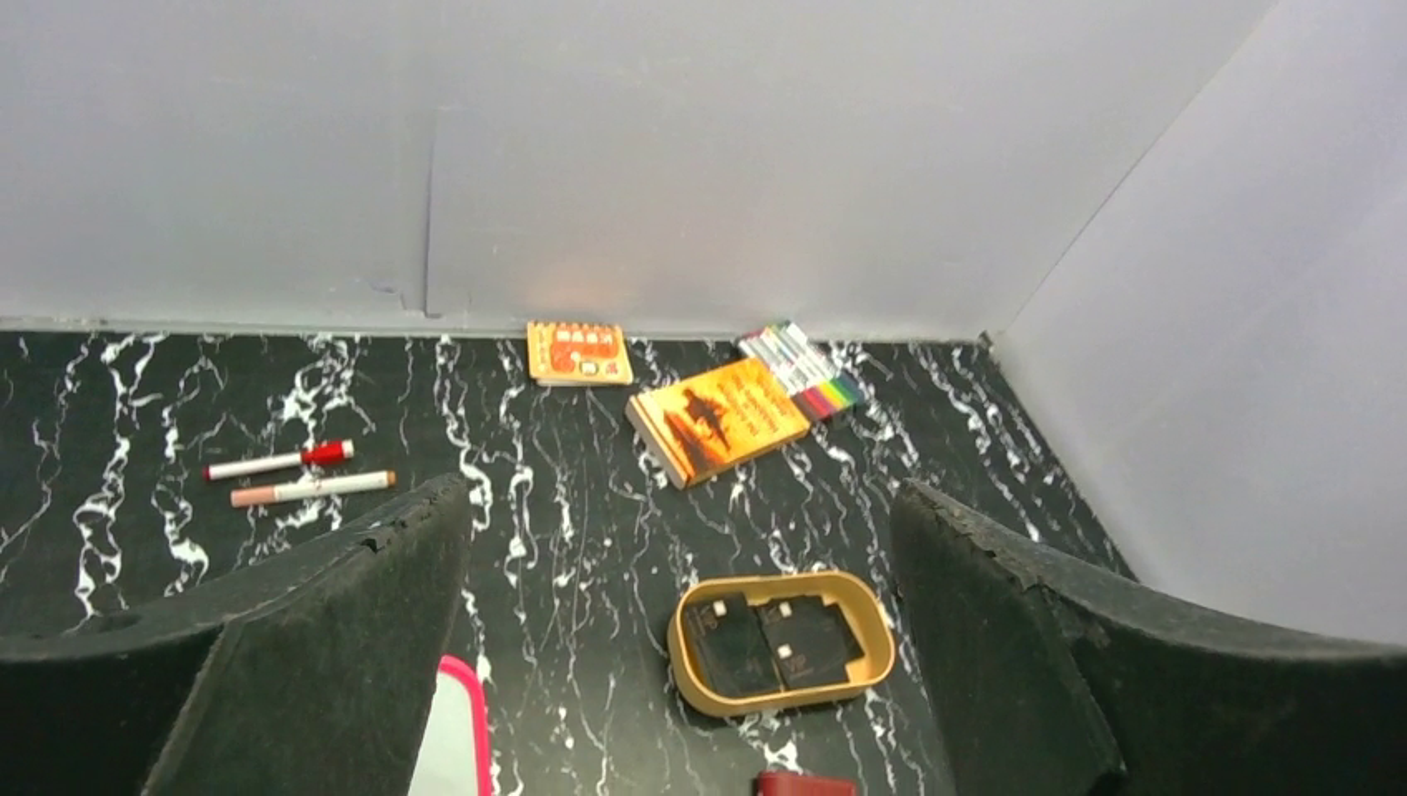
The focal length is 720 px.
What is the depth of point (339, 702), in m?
0.094
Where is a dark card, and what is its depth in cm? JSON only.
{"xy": [725, 639], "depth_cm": 59.1}
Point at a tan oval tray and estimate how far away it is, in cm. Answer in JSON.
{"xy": [837, 587], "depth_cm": 65.6}
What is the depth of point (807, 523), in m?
0.723
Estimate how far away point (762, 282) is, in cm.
84.3
